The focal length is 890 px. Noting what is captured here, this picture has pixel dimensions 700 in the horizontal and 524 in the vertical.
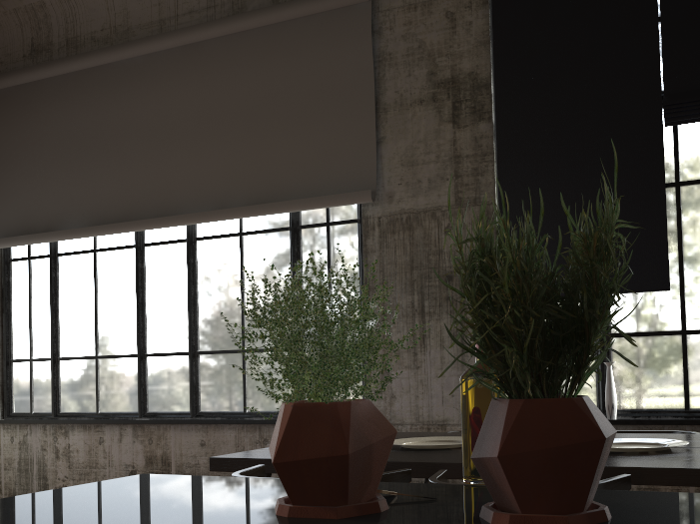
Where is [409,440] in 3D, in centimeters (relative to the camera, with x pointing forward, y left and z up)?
(469, -32, -96)

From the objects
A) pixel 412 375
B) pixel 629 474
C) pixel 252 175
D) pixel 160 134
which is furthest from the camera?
pixel 160 134

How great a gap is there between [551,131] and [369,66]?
5.32ft

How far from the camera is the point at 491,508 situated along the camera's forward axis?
0.84m

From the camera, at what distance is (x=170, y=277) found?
8264 mm

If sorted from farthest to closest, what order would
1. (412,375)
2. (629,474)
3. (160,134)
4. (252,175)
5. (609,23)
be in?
(160,134)
(252,175)
(412,375)
(609,23)
(629,474)

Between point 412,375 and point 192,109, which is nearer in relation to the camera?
point 412,375

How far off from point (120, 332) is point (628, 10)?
5.28 metres

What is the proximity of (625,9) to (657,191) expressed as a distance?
1.33m

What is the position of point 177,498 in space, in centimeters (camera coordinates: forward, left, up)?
(107, 21, -29)

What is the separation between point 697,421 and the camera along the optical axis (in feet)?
19.0

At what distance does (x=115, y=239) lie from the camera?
339 inches

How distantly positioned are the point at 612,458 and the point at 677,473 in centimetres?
42

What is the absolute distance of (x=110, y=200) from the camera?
8.51 meters

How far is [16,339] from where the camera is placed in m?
9.15

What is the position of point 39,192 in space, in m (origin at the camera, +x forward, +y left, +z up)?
(8.97, 3.07, 0.68)

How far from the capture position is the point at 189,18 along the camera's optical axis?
27.2ft

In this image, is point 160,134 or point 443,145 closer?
point 443,145

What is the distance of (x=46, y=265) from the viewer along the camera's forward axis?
9031 mm

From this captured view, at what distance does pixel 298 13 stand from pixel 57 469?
4857 mm

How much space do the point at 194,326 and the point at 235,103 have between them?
6.62 feet

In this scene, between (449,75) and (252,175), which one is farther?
(252,175)

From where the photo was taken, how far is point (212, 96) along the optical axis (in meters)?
8.02
